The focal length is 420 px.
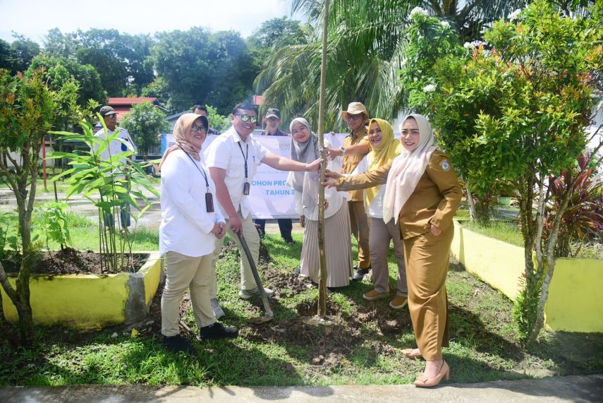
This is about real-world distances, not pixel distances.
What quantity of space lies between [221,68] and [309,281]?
47875 mm

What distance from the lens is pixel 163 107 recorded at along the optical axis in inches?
1859

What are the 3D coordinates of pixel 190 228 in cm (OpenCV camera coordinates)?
(-81, 20, 308)

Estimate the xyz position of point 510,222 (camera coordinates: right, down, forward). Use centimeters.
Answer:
(311, 32, 627)

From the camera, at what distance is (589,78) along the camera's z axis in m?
3.04

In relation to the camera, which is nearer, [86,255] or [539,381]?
[539,381]

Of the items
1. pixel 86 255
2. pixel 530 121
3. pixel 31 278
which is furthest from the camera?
pixel 86 255

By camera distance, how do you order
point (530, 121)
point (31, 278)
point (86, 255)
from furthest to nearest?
point (86, 255) > point (31, 278) > point (530, 121)

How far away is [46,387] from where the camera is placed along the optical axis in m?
2.74

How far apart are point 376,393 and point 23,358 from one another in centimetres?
251

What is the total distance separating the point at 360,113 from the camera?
15.6 ft

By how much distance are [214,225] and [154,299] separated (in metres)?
1.40

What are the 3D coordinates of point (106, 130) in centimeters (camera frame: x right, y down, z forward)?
(-178, -64, 383)

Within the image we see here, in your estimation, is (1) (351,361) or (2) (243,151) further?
(2) (243,151)

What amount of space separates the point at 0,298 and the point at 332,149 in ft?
10.2

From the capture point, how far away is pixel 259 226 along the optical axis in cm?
684

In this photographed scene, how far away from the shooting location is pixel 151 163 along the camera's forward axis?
421 cm

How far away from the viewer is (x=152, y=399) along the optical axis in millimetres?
2645

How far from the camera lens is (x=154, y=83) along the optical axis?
170 ft

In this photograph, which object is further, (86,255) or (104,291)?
(86,255)

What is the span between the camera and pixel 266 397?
8.90 ft

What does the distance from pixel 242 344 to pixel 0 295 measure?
1.78 meters

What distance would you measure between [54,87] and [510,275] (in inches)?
195
